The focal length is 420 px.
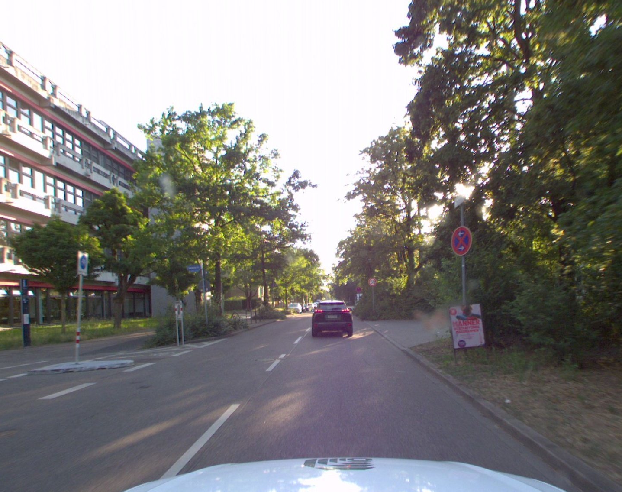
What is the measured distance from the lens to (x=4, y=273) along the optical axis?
88.1ft

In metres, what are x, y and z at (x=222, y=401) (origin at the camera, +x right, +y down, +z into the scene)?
(-1.42, 2.49, 6.61)

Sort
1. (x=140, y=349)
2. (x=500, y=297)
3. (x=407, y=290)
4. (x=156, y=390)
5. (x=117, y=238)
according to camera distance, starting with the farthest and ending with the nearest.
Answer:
(x=407, y=290)
(x=117, y=238)
(x=140, y=349)
(x=500, y=297)
(x=156, y=390)

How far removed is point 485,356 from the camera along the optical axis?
8.03 meters

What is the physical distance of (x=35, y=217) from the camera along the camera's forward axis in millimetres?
31257

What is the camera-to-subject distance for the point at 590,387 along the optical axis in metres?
5.46

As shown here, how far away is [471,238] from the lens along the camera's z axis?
931 cm

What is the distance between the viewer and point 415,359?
1020 centimetres

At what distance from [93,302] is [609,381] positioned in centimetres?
4955

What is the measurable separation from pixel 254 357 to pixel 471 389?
7019mm

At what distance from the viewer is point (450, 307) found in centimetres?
846

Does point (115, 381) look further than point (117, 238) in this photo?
No

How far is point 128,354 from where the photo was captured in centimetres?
1485

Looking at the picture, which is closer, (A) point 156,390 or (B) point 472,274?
(A) point 156,390

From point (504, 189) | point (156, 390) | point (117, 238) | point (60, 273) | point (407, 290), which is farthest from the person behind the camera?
point (407, 290)

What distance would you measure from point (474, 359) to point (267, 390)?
14.1 ft

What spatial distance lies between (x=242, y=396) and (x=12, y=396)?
472cm

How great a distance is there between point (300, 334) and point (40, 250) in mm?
11934

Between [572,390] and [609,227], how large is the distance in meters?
2.50

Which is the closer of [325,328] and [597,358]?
[597,358]

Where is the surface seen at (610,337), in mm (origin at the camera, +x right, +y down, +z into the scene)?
(6570, 1974, 8665)

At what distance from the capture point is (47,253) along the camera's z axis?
19163mm

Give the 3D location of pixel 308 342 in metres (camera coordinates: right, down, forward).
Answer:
(-0.06, 3.55, 15.12)
